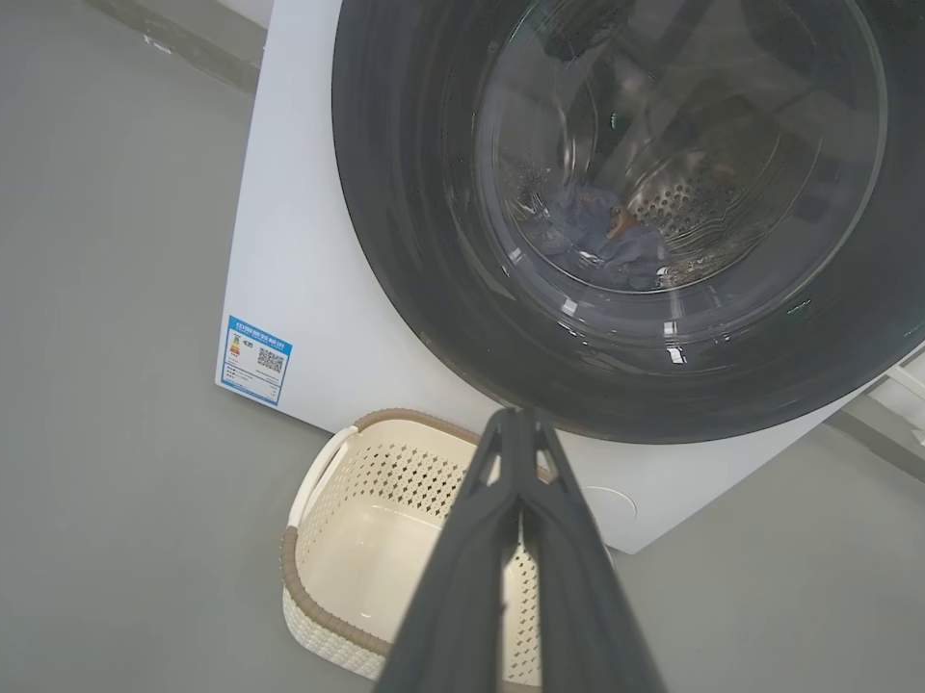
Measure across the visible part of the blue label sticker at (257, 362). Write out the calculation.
Real span ≈ 6.5 cm
Endpoints: (225, 349), (284, 374)
Span in the image = √((284 − 225)² + (374 − 349)²) = 64 px
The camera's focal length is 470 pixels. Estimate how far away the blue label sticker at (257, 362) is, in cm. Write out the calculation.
Distance = focal length × real span / span in the image = 470 × 6.5 / 64 = 47.7 cm
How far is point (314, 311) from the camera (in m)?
0.45
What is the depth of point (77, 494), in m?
0.40
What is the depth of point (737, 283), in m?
0.41
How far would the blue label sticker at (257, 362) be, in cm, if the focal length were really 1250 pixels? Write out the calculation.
Distance = focal length × real span / span in the image = 1250 × 6.5 / 64 = 127.0 cm
